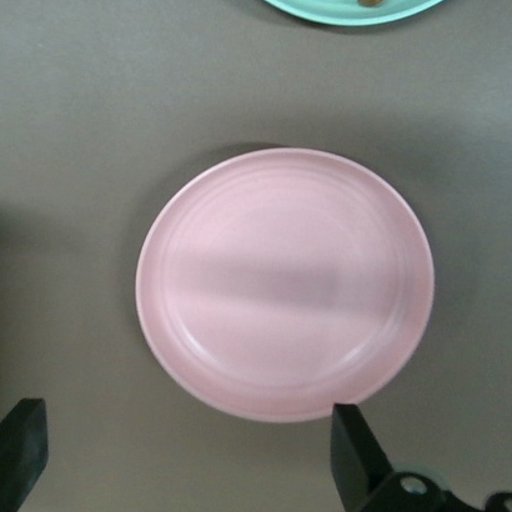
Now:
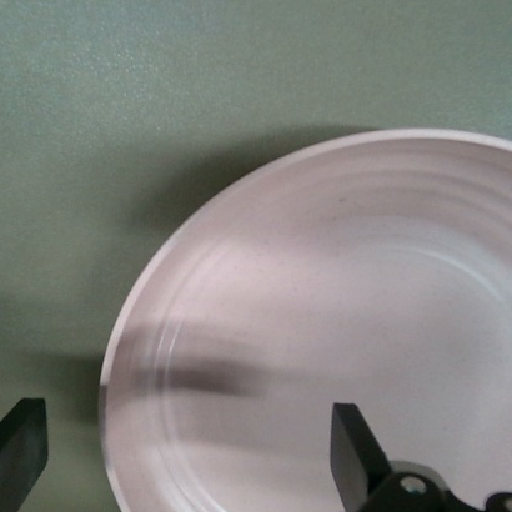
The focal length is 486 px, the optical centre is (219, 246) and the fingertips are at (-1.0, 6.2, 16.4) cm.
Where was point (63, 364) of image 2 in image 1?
[112, 266]
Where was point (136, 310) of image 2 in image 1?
[154, 236]
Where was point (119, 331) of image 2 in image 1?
[145, 250]
